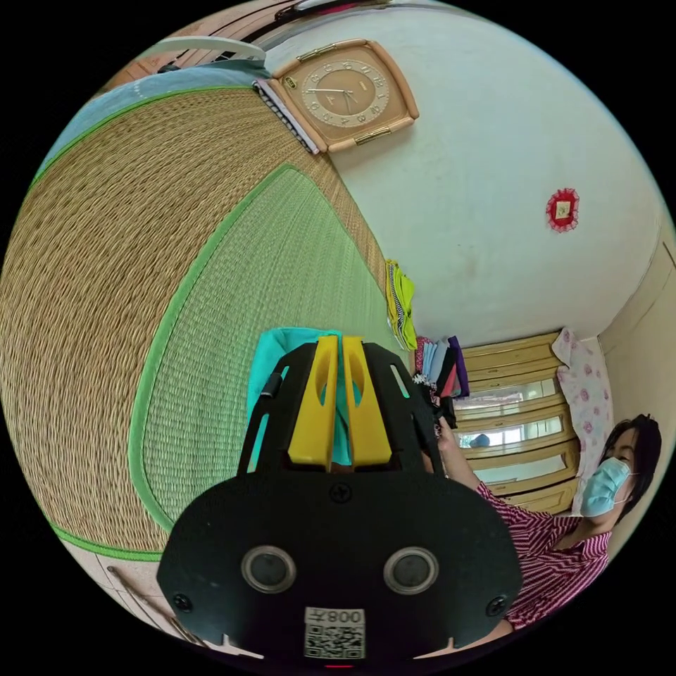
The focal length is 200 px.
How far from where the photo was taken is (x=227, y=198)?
0.668 feet

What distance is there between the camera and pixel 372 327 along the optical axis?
0.668 m

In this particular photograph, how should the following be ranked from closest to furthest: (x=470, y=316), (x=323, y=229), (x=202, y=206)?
(x=202, y=206)
(x=323, y=229)
(x=470, y=316)

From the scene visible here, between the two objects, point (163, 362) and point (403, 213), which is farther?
point (403, 213)

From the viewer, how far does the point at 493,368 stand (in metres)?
1.539

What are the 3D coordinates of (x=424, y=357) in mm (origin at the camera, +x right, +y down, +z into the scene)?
(633, 99, 1409)

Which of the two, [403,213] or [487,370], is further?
[487,370]

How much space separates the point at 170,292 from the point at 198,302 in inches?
1.32

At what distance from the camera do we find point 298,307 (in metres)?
0.332

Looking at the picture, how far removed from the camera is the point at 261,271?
260mm

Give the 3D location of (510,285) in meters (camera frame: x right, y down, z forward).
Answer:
(1.114, -0.385, 0.981)

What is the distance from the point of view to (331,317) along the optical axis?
1.415 ft

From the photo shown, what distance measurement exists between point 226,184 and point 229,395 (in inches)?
11.43

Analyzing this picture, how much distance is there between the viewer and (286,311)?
0.985 ft

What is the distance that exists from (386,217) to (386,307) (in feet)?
1.336

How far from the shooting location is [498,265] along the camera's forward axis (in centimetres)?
87.1

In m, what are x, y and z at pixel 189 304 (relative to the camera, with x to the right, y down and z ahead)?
(-0.152, -0.040, 0.163)

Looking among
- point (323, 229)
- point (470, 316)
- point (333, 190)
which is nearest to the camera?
point (323, 229)

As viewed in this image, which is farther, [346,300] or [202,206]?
[346,300]

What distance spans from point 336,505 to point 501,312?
69.62 inches

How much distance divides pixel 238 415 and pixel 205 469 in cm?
7.1

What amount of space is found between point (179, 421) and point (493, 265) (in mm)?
1375

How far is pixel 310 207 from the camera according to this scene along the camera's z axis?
401mm
